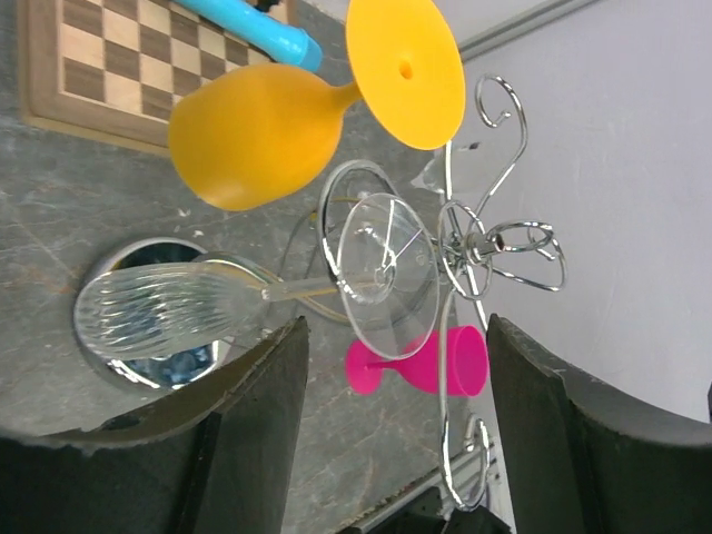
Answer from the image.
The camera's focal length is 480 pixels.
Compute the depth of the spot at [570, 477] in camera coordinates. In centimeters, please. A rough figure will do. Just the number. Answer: 7
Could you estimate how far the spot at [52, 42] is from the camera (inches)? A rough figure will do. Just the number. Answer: 16
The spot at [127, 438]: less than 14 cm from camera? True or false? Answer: true
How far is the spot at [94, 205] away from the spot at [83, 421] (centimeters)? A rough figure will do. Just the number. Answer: 18
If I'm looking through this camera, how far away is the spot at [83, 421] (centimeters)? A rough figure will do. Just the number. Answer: 41
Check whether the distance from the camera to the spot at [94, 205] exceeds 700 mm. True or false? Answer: false
